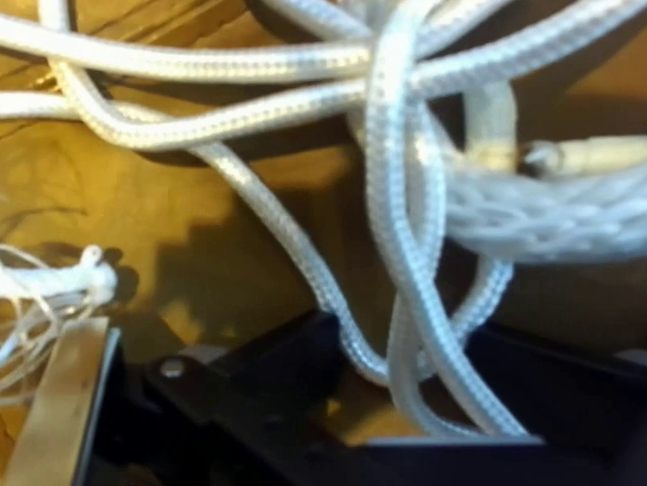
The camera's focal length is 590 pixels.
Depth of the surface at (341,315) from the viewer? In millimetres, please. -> 137 millimetres.
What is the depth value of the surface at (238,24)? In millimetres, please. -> 125 millimetres.
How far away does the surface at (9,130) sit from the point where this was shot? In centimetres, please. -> 13.2 centimetres.
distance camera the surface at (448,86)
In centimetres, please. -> 11.2 centimetres.
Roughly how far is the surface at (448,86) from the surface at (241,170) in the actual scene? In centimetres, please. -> 4.6 centimetres.
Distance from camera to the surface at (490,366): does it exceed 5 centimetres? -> Yes.
